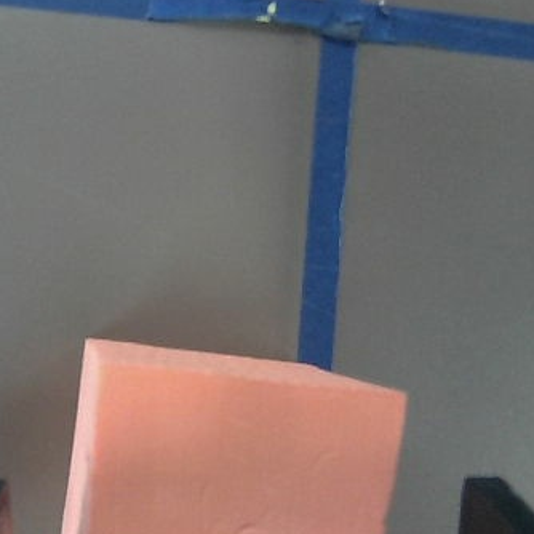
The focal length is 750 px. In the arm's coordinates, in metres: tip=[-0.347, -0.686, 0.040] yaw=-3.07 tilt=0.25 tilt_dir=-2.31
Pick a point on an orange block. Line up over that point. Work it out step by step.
Orange block: pixel (232, 478)
Where the gripper would land: (233, 502)
Offset right in the picture ≈ -0.006 m
Offset up in the picture ≈ 0.011 m
Picture right, in the arm's axes = (cos(yaw), sin(yaw)) = (cos(-3.07), sin(-3.07)) = (-0.997, -0.072)
Picture up, in the arm's axes = (-sin(yaw), cos(yaw)) = (0.072, -0.997)
Move = offset right * picture right + offset up * picture up = -0.006 * (-0.997, -0.072) + 0.011 * (0.072, -0.997) = (0.007, -0.011) m
Target = tip + move = (-0.347, -0.686) + (0.007, -0.011) = (-0.340, -0.697) m
Length of the move = sqrt(0.007^2 + (-0.011)^2) = 0.013 m
Lined up to begin with (within 0.02 m)? 0.013 < 0.02, so yes
